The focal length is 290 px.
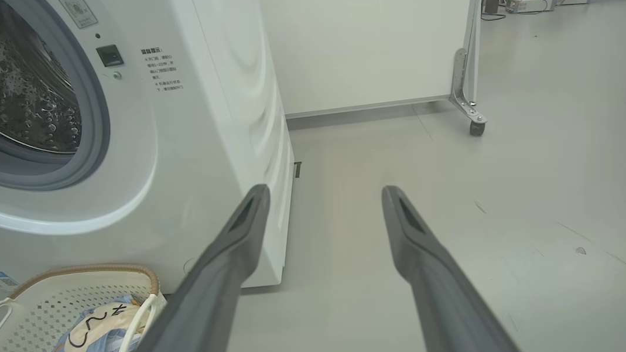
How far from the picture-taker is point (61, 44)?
0.278 meters

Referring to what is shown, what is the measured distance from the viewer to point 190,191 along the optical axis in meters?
0.385

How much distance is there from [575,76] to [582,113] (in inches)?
13.70

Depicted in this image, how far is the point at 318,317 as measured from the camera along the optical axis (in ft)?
1.665

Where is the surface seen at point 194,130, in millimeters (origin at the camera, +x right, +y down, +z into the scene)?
(-136, -52, 329)

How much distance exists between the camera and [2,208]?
1.395 feet

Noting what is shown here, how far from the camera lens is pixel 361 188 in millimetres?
758

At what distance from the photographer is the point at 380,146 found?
0.901m

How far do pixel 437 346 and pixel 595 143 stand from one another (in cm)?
103.9

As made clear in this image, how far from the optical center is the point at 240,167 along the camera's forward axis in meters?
0.387

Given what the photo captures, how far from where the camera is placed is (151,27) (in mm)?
261

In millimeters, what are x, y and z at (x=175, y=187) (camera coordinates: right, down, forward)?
(-181, 15, 381)

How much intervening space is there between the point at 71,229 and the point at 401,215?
531 mm

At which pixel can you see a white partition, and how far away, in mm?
(361, 27), 804 mm

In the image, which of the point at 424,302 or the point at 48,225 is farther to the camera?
the point at 48,225

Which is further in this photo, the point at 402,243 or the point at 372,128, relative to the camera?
the point at 372,128

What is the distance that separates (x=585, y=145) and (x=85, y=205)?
114.7 centimetres

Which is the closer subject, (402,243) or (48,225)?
(402,243)
